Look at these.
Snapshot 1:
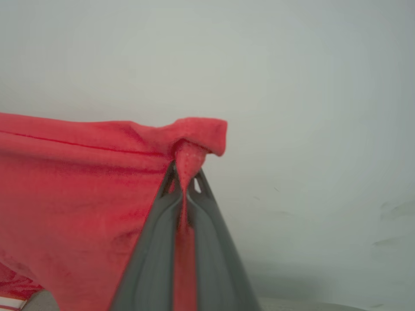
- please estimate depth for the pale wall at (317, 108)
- Looks like 27.7 cm.
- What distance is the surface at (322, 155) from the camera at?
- 31.4 cm from the camera.
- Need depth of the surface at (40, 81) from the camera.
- About 24.4 cm from the camera.
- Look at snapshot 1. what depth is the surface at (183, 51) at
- It's roughly 23.6 cm from the lens.
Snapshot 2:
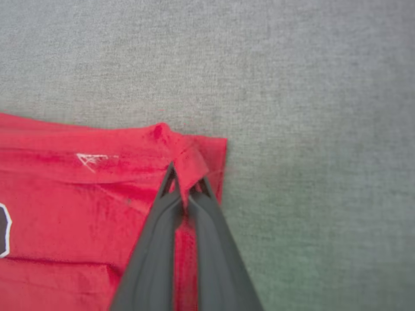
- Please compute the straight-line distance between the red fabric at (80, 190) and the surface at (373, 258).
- Estimated: 16.1 cm.
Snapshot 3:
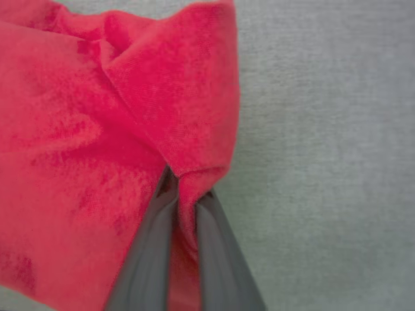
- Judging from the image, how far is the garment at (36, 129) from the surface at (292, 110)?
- Close to 14.5 cm.
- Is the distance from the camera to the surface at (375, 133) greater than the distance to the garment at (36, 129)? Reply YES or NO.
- YES
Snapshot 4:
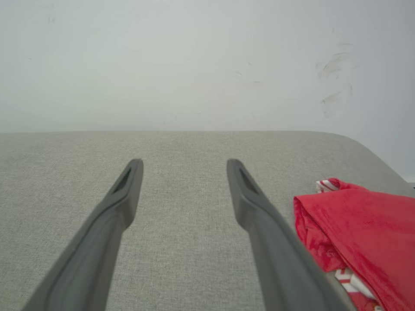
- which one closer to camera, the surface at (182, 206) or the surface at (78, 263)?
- That would be the surface at (78, 263).
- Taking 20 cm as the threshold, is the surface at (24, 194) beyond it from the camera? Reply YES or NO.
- YES
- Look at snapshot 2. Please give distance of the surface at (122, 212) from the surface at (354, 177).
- It comes to 12.3 cm.
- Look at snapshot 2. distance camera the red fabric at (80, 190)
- Around 12.4 cm.
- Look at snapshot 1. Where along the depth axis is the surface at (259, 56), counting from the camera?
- Close to 24.3 cm.
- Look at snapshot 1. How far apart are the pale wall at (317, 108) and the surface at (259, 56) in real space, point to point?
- Straight line: 10.2 cm.
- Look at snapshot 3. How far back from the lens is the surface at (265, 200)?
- Roughly 12.6 cm from the viewpoint.
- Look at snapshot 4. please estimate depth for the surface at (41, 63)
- I'd say 54.2 cm.
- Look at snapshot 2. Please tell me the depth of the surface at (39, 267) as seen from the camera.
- Its depth is about 11.5 cm.
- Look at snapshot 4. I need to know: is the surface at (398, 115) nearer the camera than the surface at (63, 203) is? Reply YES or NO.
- NO
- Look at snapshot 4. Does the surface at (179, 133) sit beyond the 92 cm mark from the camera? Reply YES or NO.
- NO
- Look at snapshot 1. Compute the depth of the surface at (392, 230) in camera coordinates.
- Around 39.6 cm.
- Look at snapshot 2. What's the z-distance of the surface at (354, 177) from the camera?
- I'd estimate 11.2 cm.
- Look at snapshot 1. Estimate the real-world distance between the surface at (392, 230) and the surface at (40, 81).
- Roughly 60.6 cm.
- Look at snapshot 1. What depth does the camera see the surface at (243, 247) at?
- Estimated at 42.3 cm.
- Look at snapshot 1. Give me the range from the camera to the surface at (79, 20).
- 21.4 cm from the camera.
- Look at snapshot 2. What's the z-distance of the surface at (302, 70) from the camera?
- Roughly 12.4 cm from the viewpoint.
